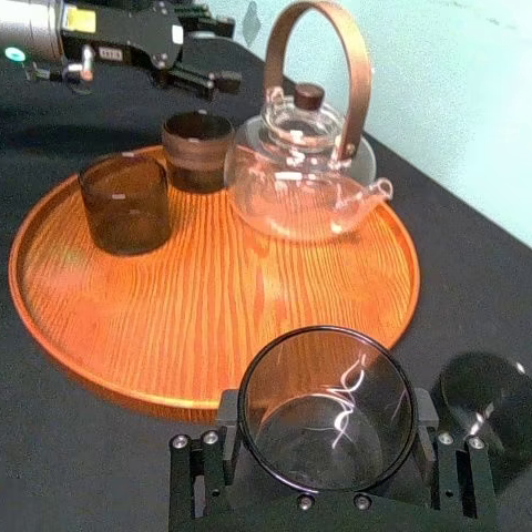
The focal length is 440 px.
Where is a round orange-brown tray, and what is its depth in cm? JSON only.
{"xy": [213, 299], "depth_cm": 33.7}
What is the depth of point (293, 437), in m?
0.193
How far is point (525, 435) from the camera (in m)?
0.258
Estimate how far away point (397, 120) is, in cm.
57.7
